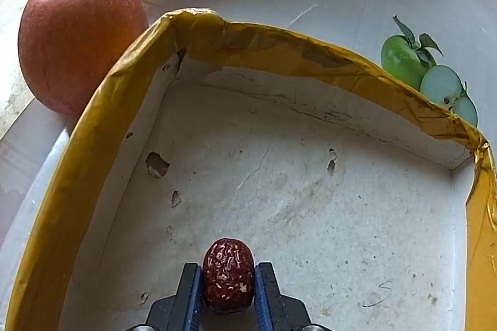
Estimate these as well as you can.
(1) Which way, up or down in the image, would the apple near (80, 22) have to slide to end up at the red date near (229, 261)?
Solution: down
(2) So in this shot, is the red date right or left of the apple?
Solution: right
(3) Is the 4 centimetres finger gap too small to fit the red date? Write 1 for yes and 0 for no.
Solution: 0
